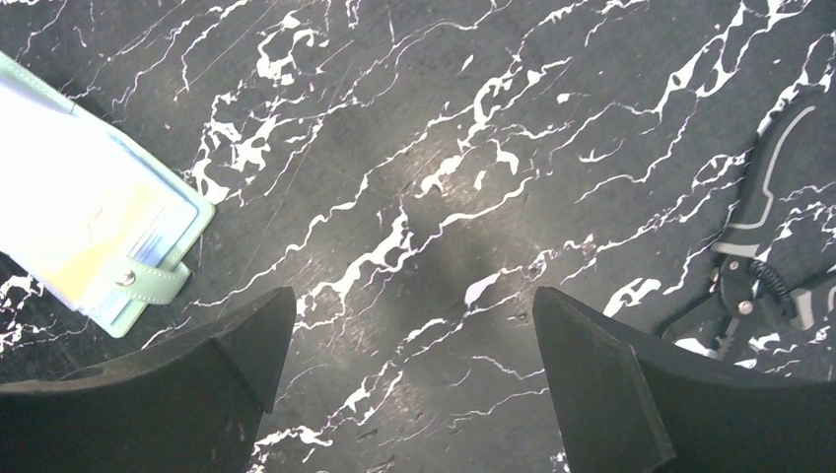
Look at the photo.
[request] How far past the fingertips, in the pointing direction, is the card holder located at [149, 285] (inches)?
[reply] 2.1
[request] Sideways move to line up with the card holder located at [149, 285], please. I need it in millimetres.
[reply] left: 148
